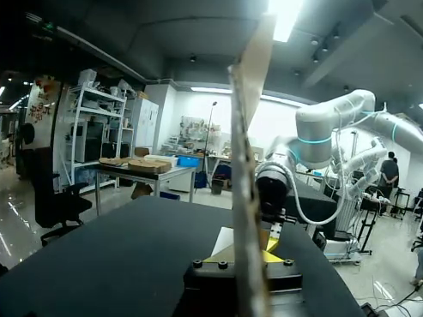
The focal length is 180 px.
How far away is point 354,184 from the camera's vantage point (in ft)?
4.610

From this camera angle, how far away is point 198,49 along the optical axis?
3.756 meters

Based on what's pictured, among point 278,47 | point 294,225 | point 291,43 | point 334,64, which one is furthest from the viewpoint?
point 278,47

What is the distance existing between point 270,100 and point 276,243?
4.948m

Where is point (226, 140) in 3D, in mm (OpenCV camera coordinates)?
(378, -465, 4759)

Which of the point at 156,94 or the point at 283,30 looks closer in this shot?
the point at 283,30

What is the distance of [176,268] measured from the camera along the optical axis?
1.045 feet

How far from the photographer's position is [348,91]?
3.717 meters

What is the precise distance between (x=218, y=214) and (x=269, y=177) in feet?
1.225

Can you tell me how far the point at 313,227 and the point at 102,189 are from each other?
3.355 metres

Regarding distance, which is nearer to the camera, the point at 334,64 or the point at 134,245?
the point at 134,245

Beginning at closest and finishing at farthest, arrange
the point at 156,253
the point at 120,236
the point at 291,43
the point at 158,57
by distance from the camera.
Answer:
the point at 156,253
the point at 120,236
the point at 291,43
the point at 158,57

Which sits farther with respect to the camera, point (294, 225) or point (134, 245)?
point (294, 225)

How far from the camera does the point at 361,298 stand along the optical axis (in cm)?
71.8

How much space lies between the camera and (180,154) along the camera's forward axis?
4384mm

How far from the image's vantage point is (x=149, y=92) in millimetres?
4355

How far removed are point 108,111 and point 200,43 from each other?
2421 mm

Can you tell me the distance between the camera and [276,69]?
4072mm

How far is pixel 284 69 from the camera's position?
3930 mm

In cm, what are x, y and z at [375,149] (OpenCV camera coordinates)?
(123.2, -12.1, 96.4)

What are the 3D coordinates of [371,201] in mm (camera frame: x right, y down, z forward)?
(1727, 421, 1348)

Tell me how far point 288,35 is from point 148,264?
2405mm

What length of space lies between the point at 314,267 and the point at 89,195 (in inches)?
126.16
